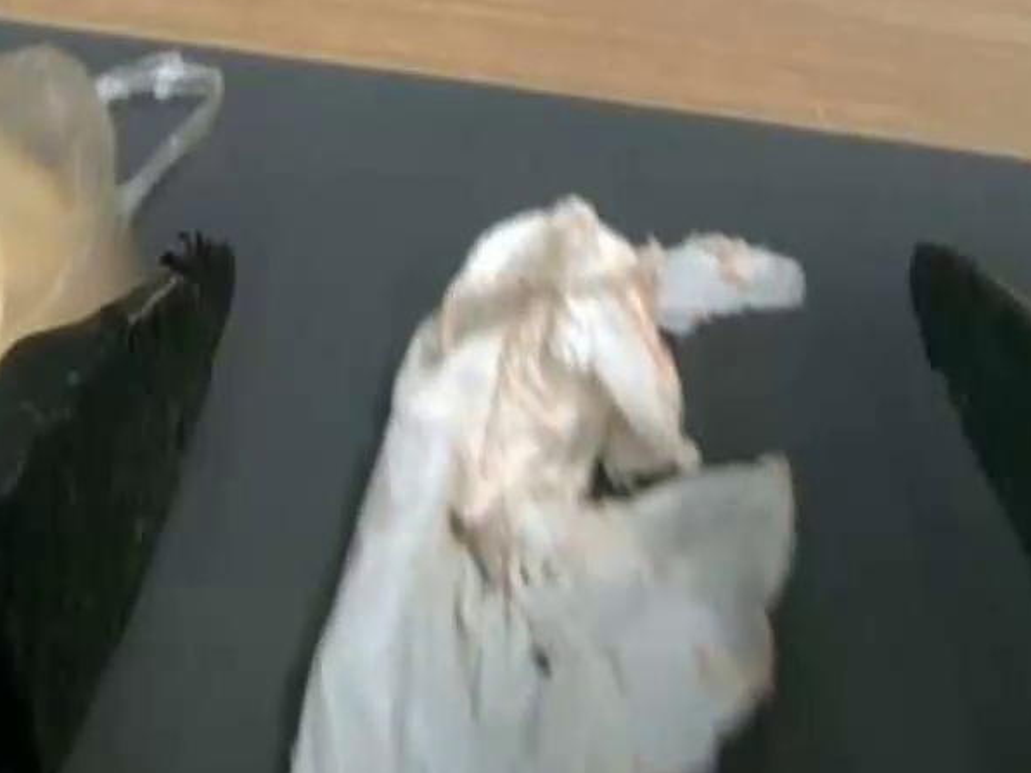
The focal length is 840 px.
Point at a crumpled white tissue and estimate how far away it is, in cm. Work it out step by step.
Location: (568, 530)
Opposite edges: (367, 492), (788, 576)
Size in the image = √((788 − 367)² + (576 − 492)²) = 429 px
Actual size ≈ 7.4 cm
Depth = focal length × actual size ÷ size in the image = 840 × 7.4 ÷ 429 = 14.5 cm
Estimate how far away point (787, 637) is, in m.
0.150
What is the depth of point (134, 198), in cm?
18.8
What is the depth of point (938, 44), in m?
0.283
